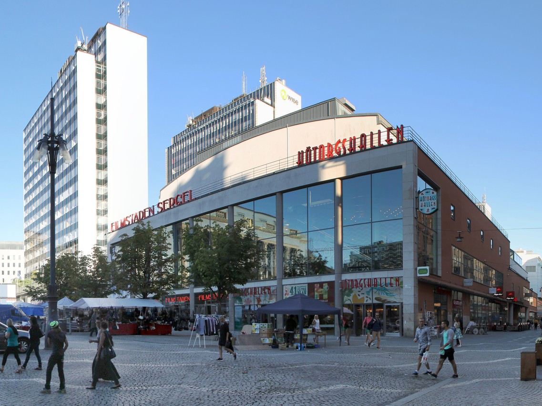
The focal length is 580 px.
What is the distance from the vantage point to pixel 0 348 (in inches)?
862

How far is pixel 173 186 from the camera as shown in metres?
66.2

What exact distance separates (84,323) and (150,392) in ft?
115

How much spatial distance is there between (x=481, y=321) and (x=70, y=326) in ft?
133

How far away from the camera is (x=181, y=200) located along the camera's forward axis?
59.2m

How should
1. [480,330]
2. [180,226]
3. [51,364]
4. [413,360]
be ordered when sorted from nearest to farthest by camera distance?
[51,364] < [413,360] < [480,330] < [180,226]

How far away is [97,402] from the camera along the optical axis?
38.0ft

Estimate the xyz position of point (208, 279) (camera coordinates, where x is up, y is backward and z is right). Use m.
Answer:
(-4.83, -36.77, -3.93)

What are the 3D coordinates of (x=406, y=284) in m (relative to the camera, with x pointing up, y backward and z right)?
(-5.22, -37.14, 8.62)

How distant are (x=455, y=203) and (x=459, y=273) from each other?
6.01 m

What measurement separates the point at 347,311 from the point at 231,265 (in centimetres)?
783

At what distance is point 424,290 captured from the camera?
131 feet

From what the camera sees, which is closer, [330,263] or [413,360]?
[413,360]

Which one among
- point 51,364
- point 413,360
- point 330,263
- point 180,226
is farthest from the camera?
point 180,226

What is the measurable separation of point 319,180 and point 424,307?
37.7ft

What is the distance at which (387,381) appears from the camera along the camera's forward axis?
15317 millimetres

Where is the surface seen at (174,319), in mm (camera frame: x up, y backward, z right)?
(-11177, -56183, -9253)

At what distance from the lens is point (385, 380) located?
15708 mm

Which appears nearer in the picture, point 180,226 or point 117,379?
point 117,379

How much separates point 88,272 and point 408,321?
35991 mm

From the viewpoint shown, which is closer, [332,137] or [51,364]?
[51,364]

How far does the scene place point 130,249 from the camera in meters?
43.3

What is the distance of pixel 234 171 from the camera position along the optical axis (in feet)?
178
